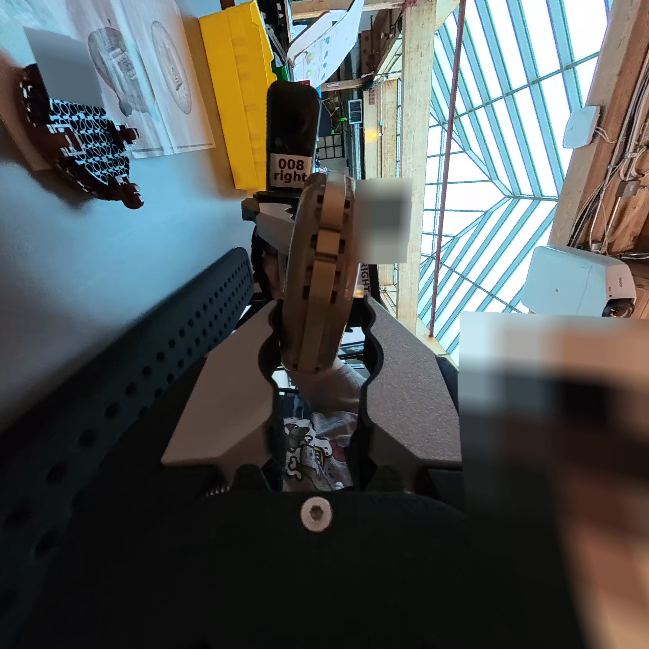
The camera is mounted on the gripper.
| camera range to the yellow bin at [239, 105] | 513 mm |
| point [590, 150] camera range | 1992 mm |
| range offset the pale table at [88, 263] behind the brown studded Lego plate at [80, 140] | 26 mm |
| range to point [38, 434] | 140 mm |
